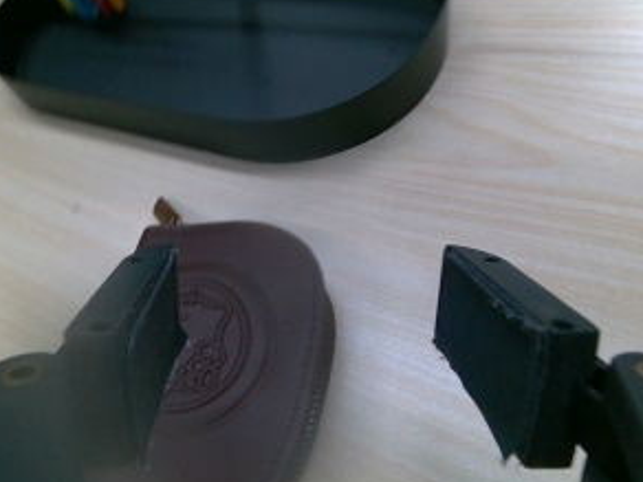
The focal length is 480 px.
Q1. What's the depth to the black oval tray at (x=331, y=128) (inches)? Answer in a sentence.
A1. Measured from the camera, the black oval tray at (x=331, y=128) is 8.2 in away.

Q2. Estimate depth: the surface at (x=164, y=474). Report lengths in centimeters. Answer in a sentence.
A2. Seen from the camera, the surface at (x=164, y=474) lies at a depth of 13.6 cm.

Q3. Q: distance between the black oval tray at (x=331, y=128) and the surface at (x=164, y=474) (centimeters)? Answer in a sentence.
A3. The real-world distance between the black oval tray at (x=331, y=128) and the surface at (x=164, y=474) is approximately 14.7 cm.

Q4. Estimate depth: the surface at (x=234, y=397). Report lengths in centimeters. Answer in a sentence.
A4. The distance between the lens and the surface at (x=234, y=397) is 14.6 cm.

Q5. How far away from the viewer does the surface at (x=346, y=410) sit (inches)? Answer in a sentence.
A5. From the viewpoint of this photo, the surface at (x=346, y=410) is 6.6 in away.

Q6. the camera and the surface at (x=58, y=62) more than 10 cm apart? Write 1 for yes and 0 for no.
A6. 1

